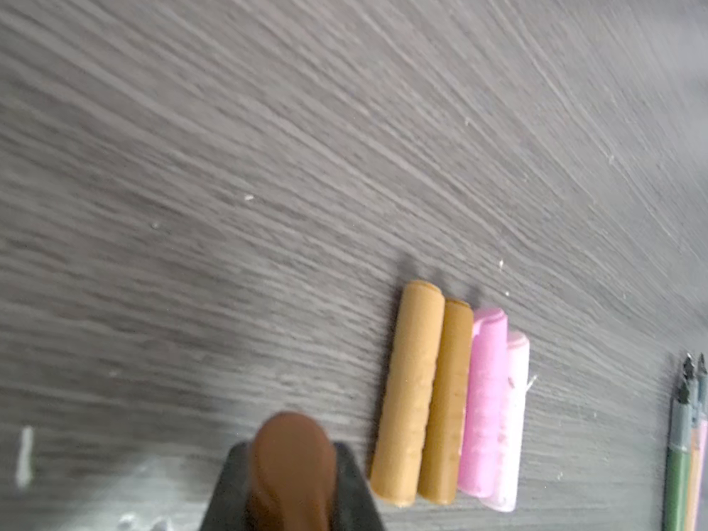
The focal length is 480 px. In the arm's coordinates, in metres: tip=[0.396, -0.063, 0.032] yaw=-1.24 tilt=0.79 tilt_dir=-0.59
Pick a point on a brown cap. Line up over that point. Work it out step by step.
Brown cap: at (292, 481)
Spot straight below the gripper: (224, 434)
Gap right in the picture ≈ -0.019 m, after correcting for the viewing angle (in raw pixels, the point is right of the landing spot)
Gap up in the picture ≈ 0.016 m, after correcting for the viewing angle (in raw pixels, the point is below the landing spot)
Picture right, in the arm's axes = (cos(yaw), sin(yaw)) = (cos(-1.24), sin(-1.24)) = (0.325, -0.946)
Picture up, in the arm's axes = (-sin(yaw), cos(yaw)) = (0.946, 0.325)
Move = gap right × picture right + gap up × picture up = -0.019 × (0.325, -0.946) + 0.016 × (0.946, 0.325) = (0.009, 0.023) m
Target = tip + move = (0.396, -0.063) + (0.009, 0.023) = (0.405, -0.040) m
Length of the move = √(0.009² + 0.023²) = 0.025 m
Already lined up (within 0.02 m)? 0.025 ≥ 0.02, so no
